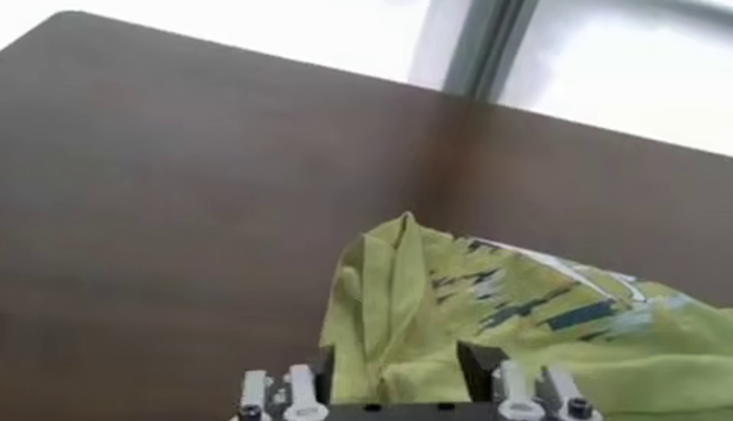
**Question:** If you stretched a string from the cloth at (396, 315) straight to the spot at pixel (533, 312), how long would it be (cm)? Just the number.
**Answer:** 9.5

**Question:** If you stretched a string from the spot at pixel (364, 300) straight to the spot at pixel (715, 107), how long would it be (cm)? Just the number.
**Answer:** 82.1

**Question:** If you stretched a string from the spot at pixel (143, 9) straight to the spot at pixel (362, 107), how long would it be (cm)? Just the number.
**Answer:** 40.1

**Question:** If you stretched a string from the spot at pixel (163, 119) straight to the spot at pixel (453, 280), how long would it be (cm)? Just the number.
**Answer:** 29.8

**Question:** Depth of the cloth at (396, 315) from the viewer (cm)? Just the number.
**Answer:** 30.4

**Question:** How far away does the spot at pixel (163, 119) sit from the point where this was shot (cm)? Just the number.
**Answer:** 45.8

